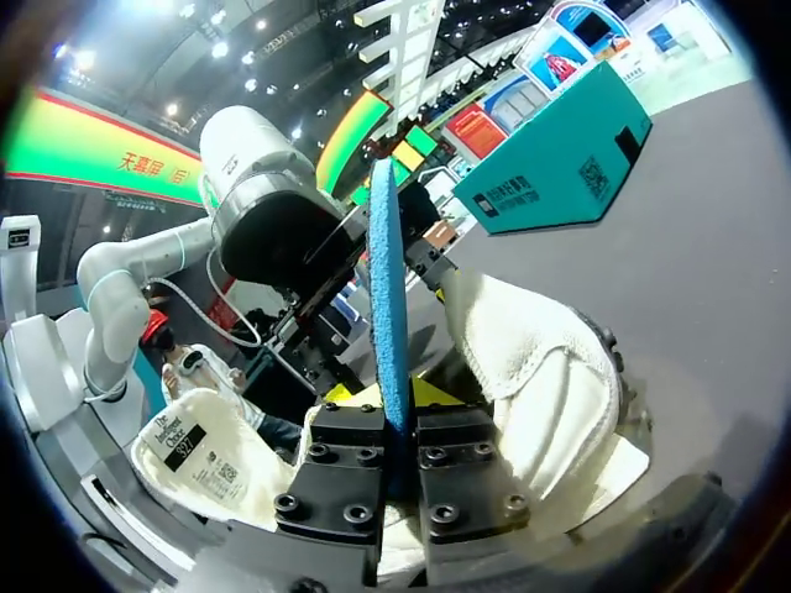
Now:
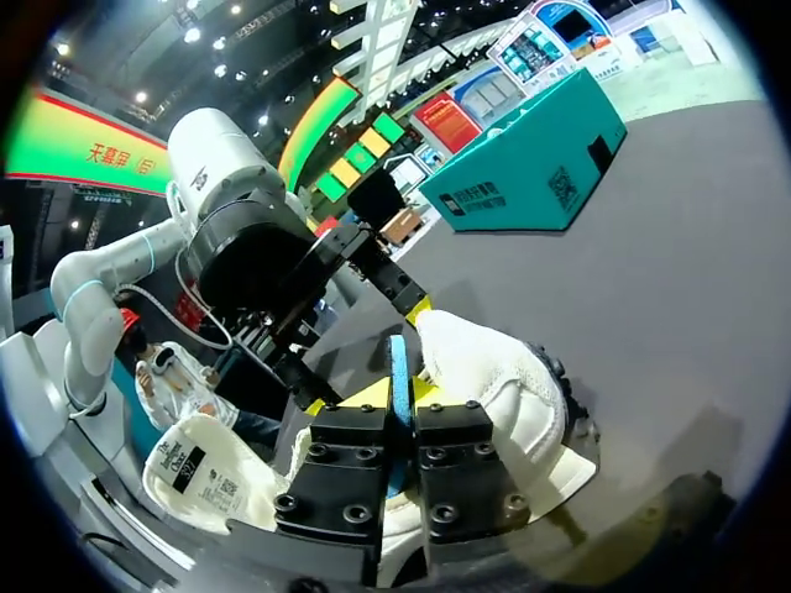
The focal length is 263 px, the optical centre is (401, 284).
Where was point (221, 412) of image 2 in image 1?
[246, 414]
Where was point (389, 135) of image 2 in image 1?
[422, 148]
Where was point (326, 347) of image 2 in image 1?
[356, 353]
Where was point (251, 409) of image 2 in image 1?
[277, 414]
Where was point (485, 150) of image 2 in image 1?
[514, 141]
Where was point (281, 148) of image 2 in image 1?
[315, 161]
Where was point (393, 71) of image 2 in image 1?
[422, 83]
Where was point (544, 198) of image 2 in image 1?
[576, 187]
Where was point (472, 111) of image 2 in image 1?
[503, 122]
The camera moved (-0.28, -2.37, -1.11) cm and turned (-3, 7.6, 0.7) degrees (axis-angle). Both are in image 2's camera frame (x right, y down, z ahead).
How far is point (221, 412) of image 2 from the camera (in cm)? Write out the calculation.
In image 1: (246, 414)
Lens distortion: too large to triangulate
Depth: about 105.9 cm
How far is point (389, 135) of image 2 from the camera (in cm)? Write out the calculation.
In image 1: (422, 148)
Lens distortion: too large to triangulate
Depth: about 688.6 cm
